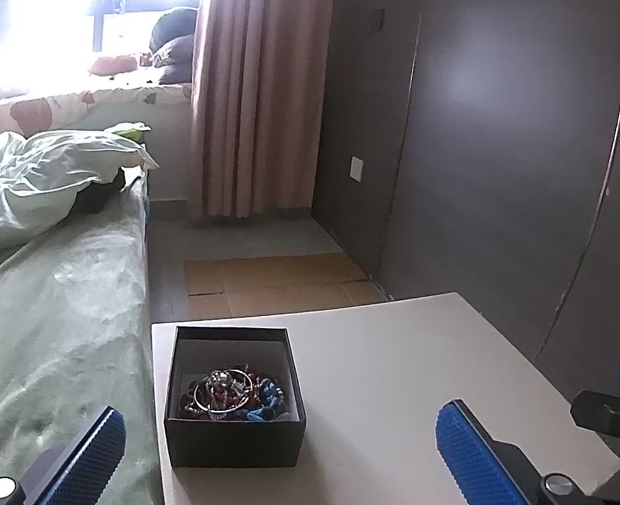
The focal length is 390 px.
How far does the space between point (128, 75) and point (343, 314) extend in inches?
77.82

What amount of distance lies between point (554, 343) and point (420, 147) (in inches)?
27.74

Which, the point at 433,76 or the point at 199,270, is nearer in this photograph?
the point at 433,76

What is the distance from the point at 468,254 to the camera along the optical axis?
3.300 feet

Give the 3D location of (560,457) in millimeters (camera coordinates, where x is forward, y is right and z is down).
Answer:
(302, 263, 199)

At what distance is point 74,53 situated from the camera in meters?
1.979

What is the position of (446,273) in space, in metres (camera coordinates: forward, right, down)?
(1.097, 0.399, 0.055)

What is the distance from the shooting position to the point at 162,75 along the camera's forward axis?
1.589 meters

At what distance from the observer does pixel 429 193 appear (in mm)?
1151

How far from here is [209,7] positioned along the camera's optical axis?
4.371ft

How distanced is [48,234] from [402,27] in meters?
1.219

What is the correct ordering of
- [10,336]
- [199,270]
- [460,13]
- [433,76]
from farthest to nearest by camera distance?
[199,270] > [433,76] > [460,13] > [10,336]

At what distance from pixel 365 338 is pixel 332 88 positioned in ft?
4.888

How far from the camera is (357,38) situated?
56.29 inches

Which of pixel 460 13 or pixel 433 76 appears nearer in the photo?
pixel 460 13

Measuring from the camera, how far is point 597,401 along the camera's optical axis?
0.135m

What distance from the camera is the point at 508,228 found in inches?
34.23

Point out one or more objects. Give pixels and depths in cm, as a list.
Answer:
- dark wall panel (506, 141): 84.7 cm
- black open box (232, 443): 26.0 cm
- white table (378, 481): 28.1 cm
